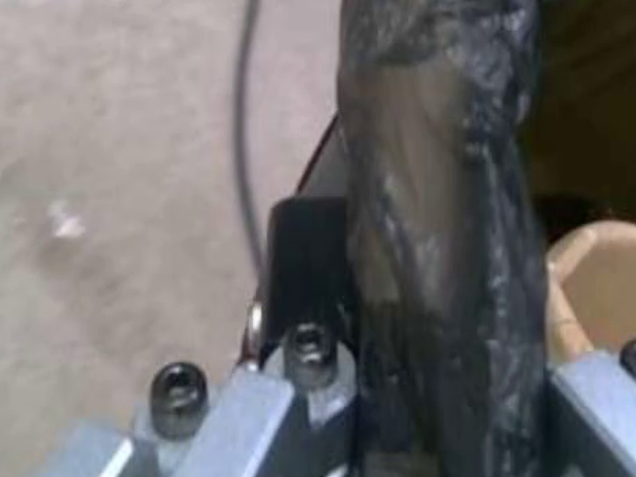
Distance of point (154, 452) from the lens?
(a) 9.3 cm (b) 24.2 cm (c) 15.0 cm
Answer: (a)
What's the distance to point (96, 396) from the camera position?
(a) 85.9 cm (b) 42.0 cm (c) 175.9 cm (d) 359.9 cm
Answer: (b)
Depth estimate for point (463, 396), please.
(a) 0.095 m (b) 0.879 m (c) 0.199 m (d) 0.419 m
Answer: (a)
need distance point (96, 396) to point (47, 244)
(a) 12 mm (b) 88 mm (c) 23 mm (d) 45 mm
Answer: (b)
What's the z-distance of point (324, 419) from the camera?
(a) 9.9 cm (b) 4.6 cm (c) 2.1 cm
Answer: (a)
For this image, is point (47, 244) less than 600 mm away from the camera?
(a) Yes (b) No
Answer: (a)
